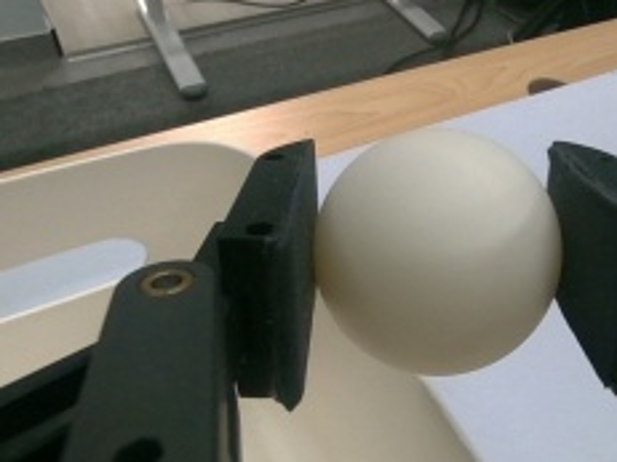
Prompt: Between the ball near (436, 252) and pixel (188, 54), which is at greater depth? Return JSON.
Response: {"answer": "pixel (188, 54)"}

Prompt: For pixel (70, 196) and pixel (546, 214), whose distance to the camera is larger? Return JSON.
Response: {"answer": "pixel (70, 196)"}

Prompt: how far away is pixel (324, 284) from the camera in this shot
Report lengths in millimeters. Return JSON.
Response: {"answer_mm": 108}

